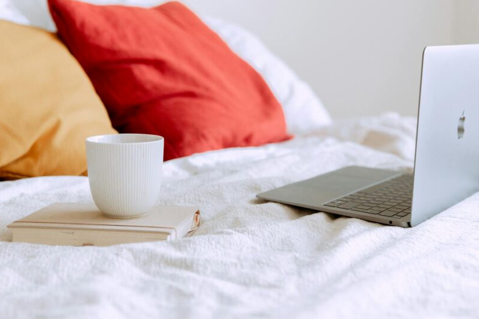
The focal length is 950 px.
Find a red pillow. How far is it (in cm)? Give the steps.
Pixel: (169, 76)
Edge pixels: (49, 7), (286, 138)
Apparent span = √((286 − 49)² + (138 − 7)²) = 271 px
Real span ≈ 44.2 cm
Distance = focal length × real span / apparent span = 950 × 44.2 / 271 = 154.9 cm
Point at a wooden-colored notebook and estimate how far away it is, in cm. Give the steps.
Pixel: (103, 225)
Edge pixels: (9, 227), (199, 223)
Apparent span = √((199 − 9)² + (227 − 223)²) = 190 px
Real span ≈ 19.9 cm
Distance = focal length × real span / apparent span = 950 × 19.9 / 190 = 99.5 cm
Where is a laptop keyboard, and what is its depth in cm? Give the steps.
Pixel: (380, 198)
Edge pixels: (325, 206), (412, 193)
Apparent span = √((412 − 325)² + (206 − 193)²) = 88 px
Real span ≈ 10.7 cm
Distance = focal length × real span / apparent span = 950 × 10.7 / 88 = 115.5 cm
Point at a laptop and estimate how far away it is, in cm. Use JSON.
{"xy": [434, 149], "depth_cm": 111.0}
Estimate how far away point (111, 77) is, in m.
1.525
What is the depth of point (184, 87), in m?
1.534
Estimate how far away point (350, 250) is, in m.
0.960
